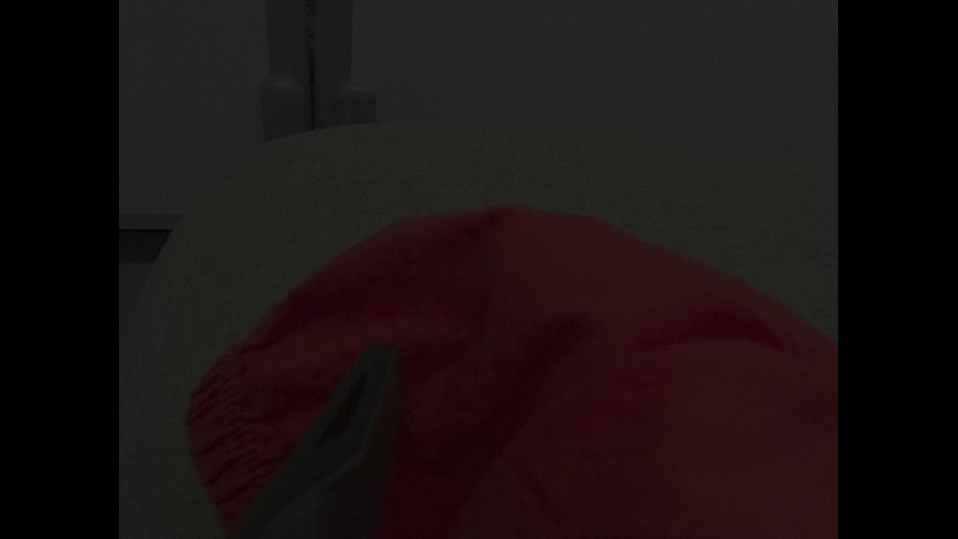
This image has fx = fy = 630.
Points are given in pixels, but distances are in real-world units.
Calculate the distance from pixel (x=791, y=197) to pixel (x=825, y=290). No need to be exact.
Around 76 mm.
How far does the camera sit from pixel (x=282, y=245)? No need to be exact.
Roughly 252 mm.
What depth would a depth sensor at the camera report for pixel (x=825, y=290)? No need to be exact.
Looks like 246 mm.
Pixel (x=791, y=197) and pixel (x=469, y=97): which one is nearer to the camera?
It looks like pixel (x=791, y=197) is nearer.
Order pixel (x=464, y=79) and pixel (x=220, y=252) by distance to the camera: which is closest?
It's pixel (x=220, y=252).
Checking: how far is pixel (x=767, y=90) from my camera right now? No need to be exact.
Roughly 717 mm from the viewpoint.
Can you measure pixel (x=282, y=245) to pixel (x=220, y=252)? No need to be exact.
That's roughly 29 mm.
